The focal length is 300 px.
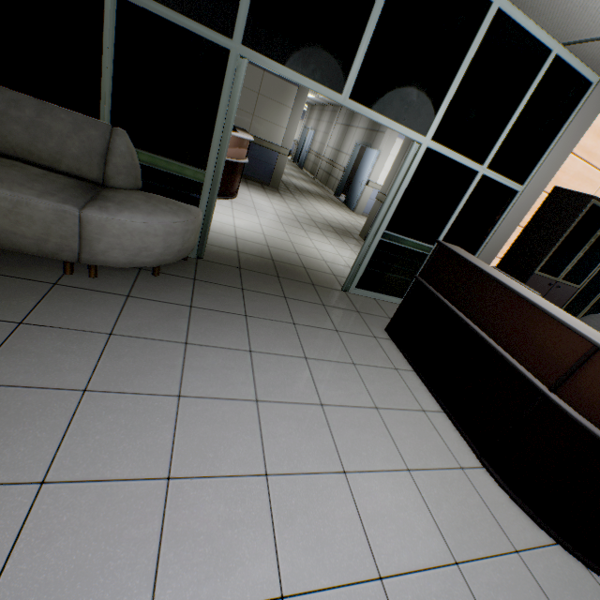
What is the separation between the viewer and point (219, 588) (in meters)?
1.20

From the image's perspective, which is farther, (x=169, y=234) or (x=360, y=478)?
(x=169, y=234)

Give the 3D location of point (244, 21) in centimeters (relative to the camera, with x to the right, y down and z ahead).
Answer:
(-46, -231, 248)

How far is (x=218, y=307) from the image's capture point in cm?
283

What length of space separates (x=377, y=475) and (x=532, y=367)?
133 cm

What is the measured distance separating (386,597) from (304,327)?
2031 millimetres

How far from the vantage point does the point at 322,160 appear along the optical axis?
569 inches

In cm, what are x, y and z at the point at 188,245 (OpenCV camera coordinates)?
(-111, -55, 300)

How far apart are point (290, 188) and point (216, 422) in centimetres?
934

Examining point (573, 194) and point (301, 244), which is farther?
point (301, 244)

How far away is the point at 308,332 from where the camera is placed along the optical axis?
301 centimetres

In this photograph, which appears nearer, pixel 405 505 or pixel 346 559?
pixel 346 559

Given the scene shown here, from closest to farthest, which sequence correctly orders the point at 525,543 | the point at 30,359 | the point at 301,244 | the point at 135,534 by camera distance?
1. the point at 135,534
2. the point at 30,359
3. the point at 525,543
4. the point at 301,244

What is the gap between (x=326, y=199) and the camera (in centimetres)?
1098

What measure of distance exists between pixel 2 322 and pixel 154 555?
168 cm

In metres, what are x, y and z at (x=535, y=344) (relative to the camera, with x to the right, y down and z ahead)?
(1.66, 0.31, 2.12)

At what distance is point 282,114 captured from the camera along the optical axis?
809 centimetres

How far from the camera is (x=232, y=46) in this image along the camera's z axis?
2.55 meters

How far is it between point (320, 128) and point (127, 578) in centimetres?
1771

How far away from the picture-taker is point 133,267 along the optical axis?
2.88 metres

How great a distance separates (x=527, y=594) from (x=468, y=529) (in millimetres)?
347

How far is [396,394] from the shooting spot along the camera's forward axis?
2.67m

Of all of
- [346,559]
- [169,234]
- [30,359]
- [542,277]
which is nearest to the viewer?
[346,559]
